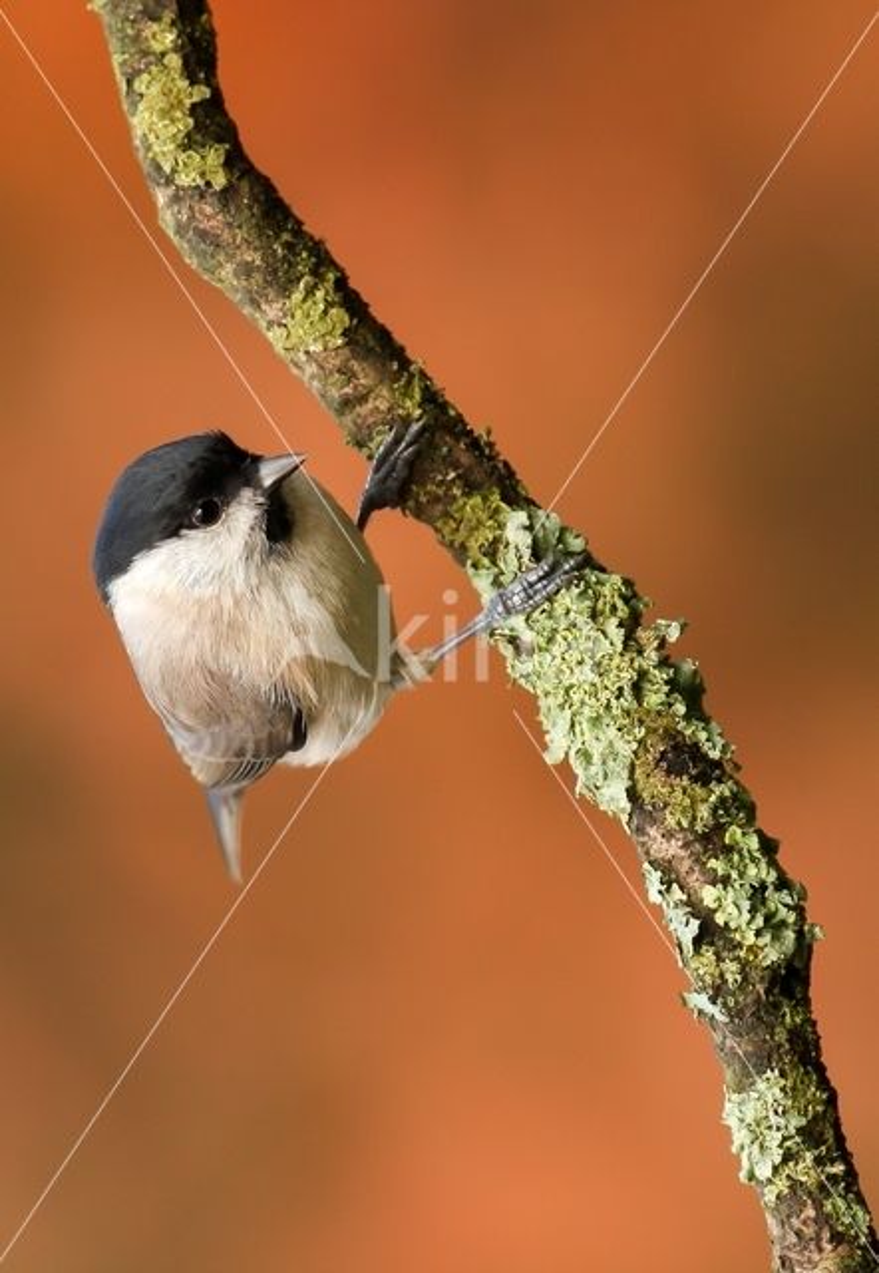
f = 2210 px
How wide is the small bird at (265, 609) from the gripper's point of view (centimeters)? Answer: 4.7 cm
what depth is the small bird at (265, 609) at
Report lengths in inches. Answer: 11.6 in
